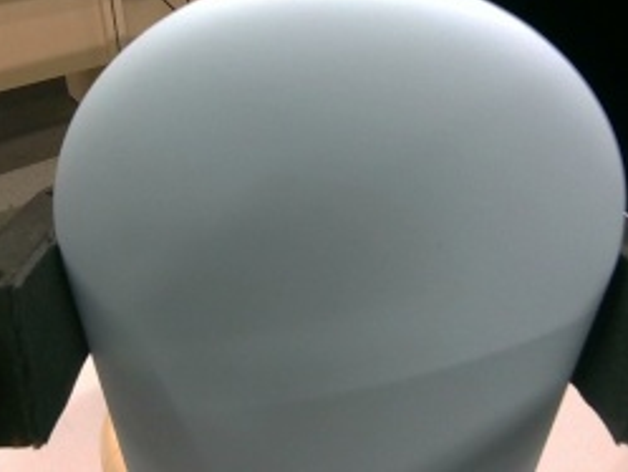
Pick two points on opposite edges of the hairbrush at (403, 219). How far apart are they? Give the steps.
Real span ≈ 7.7 cm
Opposite edges: (56, 219), (624, 219)
Span in the image = 624 - 56 = 568 px
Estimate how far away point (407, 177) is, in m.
0.064
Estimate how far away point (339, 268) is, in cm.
6.6
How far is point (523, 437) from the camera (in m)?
0.076
